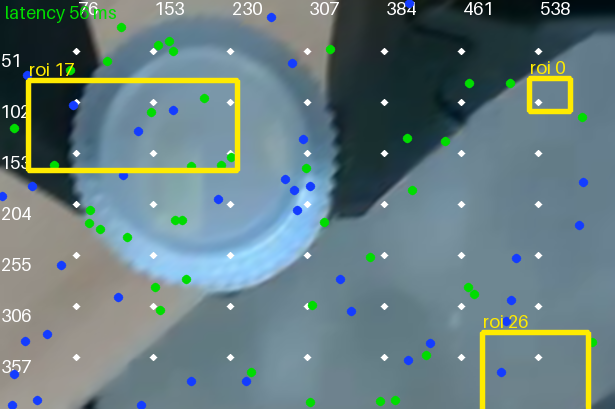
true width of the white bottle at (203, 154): 1.2 inches.
